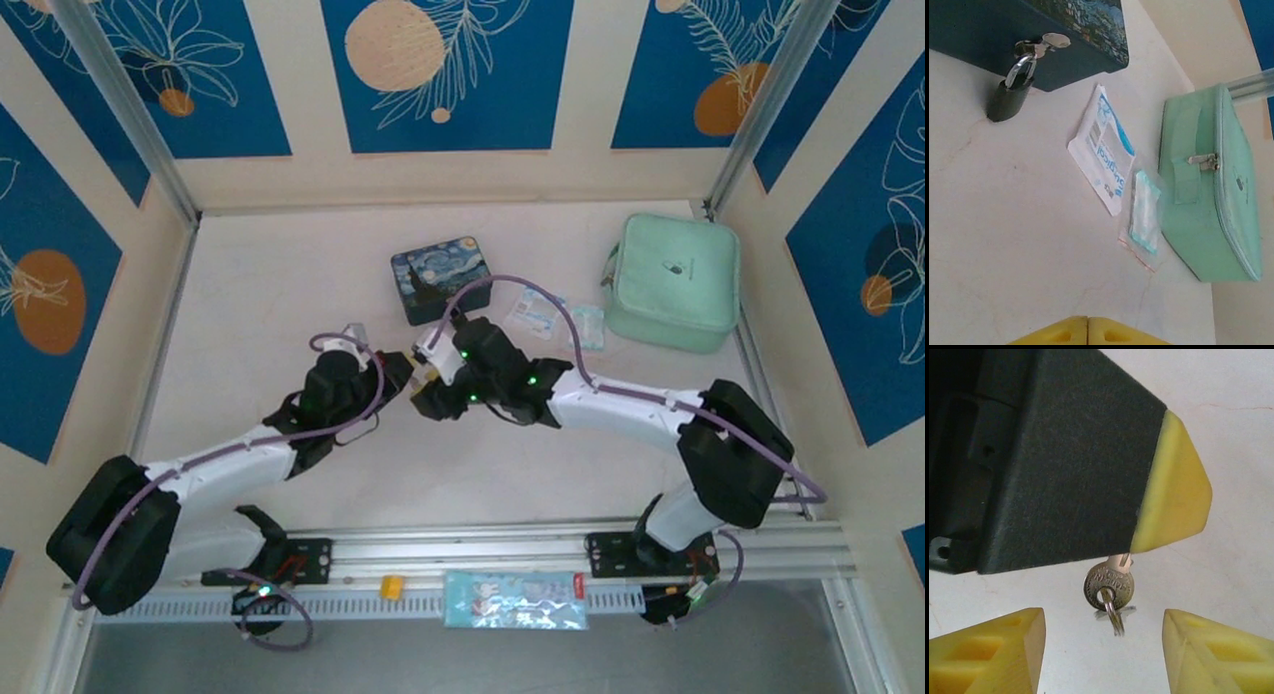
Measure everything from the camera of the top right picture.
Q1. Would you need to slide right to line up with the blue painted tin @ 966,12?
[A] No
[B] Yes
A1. [A]

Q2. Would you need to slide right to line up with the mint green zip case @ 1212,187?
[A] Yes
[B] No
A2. [A]

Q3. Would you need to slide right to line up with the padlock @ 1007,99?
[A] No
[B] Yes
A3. [A]

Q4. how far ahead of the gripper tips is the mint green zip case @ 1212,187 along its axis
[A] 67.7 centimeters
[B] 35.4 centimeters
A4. [B]

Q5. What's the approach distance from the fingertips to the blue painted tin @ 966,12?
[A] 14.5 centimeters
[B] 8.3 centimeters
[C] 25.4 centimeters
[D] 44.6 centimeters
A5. [A]

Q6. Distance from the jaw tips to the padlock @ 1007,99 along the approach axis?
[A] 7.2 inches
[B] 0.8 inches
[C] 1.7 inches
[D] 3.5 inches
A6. [A]

